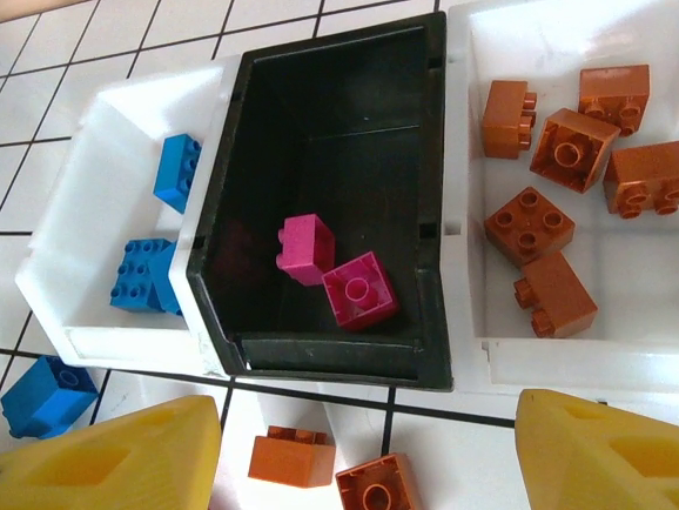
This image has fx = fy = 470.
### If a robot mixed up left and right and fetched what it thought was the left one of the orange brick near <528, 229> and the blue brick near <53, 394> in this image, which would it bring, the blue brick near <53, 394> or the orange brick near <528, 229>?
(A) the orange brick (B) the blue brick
A

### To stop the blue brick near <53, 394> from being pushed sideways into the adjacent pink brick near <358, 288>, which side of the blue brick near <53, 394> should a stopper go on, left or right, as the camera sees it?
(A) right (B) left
A

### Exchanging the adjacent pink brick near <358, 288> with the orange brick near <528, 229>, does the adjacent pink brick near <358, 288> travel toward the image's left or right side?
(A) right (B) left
A

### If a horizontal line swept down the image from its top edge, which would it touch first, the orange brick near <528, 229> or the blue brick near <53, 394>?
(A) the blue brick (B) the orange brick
B

